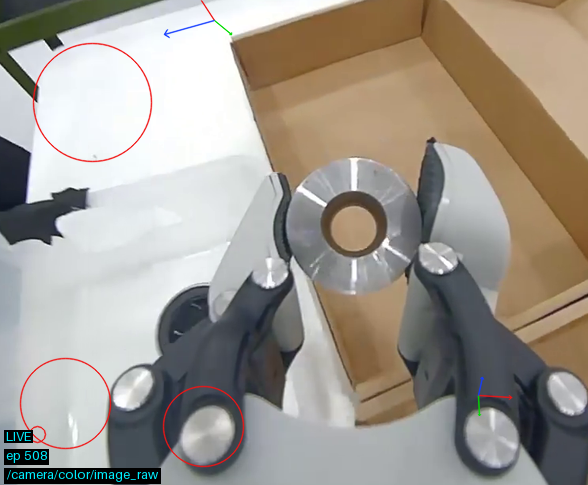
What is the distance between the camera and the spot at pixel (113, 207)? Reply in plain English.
About 27.1 centimetres from the camera.
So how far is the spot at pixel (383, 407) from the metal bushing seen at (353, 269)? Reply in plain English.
Roughly 13.0 centimetres in a straight line.
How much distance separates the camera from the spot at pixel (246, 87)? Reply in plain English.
Its depth is about 32.1 centimetres.
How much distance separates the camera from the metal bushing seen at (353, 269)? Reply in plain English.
About 11.0 centimetres from the camera.
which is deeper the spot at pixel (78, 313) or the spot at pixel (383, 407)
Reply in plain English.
I think the spot at pixel (78, 313).
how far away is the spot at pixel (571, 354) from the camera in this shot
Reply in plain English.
Roughly 24.8 centimetres.
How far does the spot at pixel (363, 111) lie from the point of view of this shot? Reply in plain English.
About 36.1 centimetres from the camera.
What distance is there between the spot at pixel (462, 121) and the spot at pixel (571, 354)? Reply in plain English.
They're about 21.6 centimetres apart.
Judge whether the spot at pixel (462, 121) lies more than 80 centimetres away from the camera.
No.
